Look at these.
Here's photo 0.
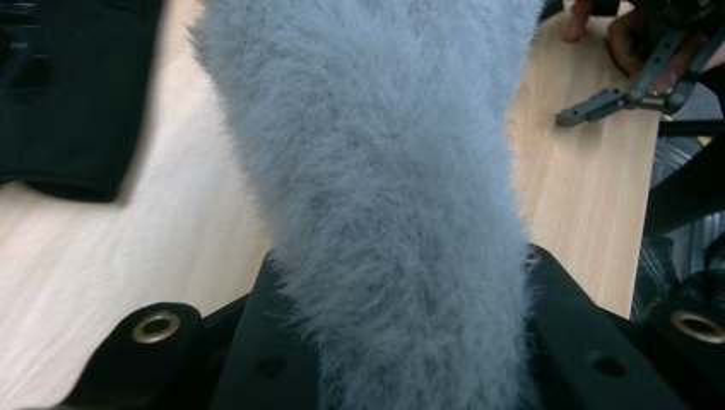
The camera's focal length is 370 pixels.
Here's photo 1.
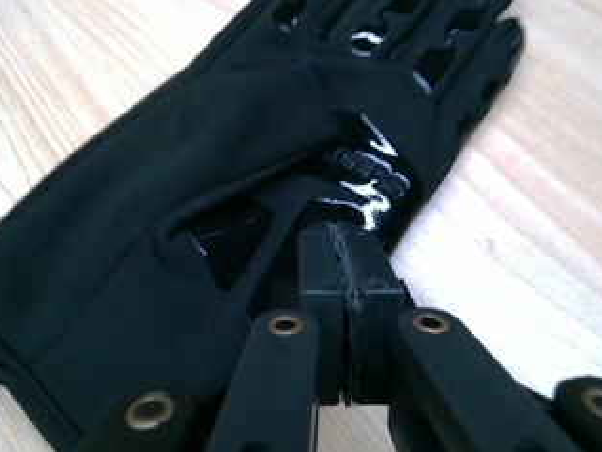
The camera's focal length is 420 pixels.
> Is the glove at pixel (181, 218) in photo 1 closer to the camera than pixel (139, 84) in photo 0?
yes
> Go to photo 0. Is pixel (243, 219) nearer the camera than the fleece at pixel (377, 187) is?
no
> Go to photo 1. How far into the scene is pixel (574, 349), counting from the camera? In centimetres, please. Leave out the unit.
11.7
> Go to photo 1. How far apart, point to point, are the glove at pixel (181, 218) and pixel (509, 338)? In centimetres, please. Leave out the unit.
9.8
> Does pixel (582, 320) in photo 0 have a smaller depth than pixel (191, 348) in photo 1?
yes
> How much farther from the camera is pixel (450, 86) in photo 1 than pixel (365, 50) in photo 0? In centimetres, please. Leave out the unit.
7.4
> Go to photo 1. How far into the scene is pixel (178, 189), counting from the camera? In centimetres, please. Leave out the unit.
11.7
